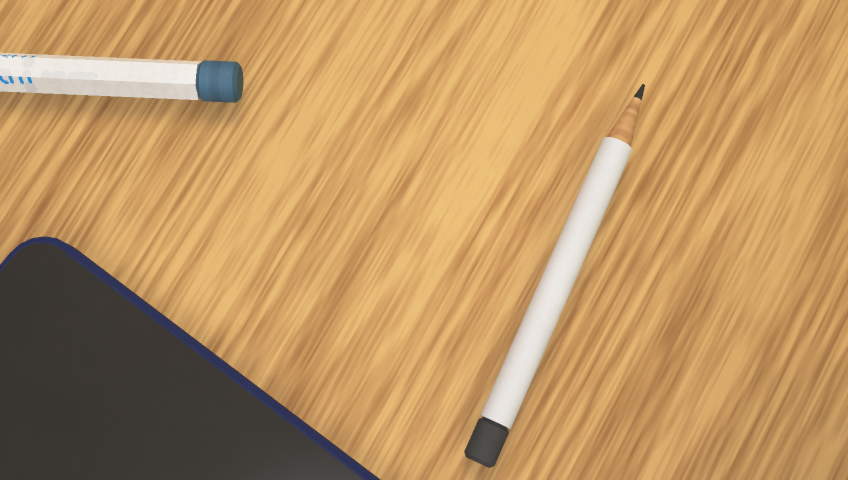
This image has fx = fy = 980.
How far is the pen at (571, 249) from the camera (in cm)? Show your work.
Real size ~ 10.9 cm
Edges: (477, 462), (644, 85)
Size in pixels = sqrt((644 - 477)**2 + (462 - 85)**2) = 412 px
Depth = focal length * real size / size in pixels = 980 * 10.9 / 412 = 25.9 cm
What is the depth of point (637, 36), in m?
0.272
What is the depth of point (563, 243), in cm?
25.3
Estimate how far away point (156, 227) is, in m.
0.262
